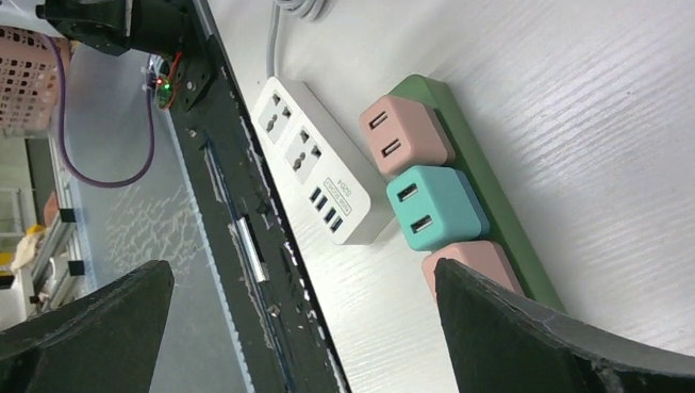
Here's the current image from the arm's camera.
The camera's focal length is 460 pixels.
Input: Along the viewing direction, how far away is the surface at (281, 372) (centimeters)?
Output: Roughly 40.5 centimeters.
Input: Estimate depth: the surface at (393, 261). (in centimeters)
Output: Roughly 33.6 centimeters.
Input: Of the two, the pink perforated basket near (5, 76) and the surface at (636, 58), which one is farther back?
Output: The pink perforated basket near (5, 76).
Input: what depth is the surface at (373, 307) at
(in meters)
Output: Roughly 0.347 meters.
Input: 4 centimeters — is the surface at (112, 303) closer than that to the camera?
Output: Nope.
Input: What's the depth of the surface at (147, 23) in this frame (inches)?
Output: Roughly 19.2 inches.
